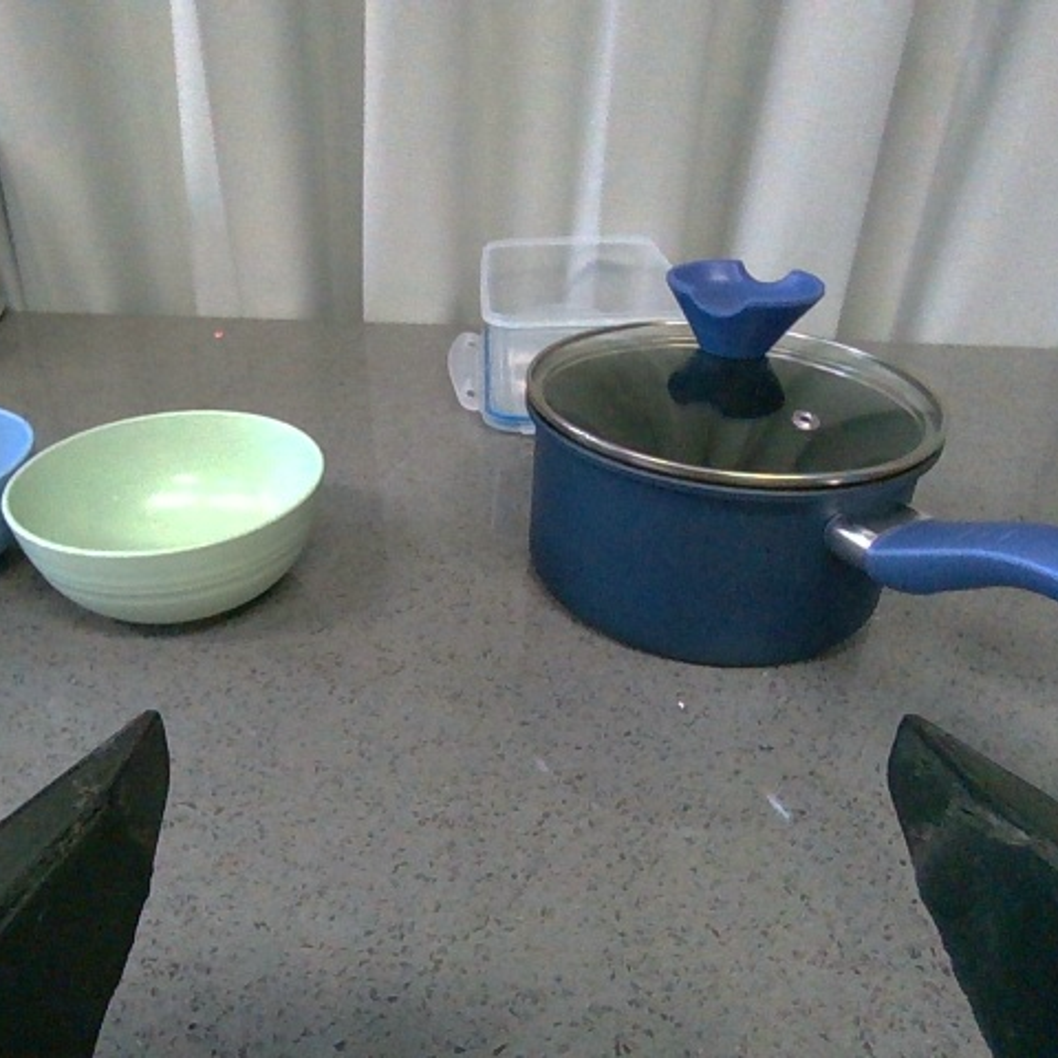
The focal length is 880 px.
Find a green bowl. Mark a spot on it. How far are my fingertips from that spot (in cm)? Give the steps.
Where the fingertips would meet: pixel (508, 736), depth ≈ 10.0 cm
Green bowl: pixel (162, 519), depth ≈ 42.9 cm
Forward = object depth − fingertip depth = 42.9 − 10.0 = 32.9 cm
Right of the fingertips ≈ -14.4 cm
Down from the fingertips ≈ -3.3 cm
Total distance = √(forward² + right² + down²) = √(32.9² + (-14.4)² + (-3.3)²) = 36.1 cm
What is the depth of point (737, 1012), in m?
0.23
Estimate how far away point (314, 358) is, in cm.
67.4
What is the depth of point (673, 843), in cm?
27.8
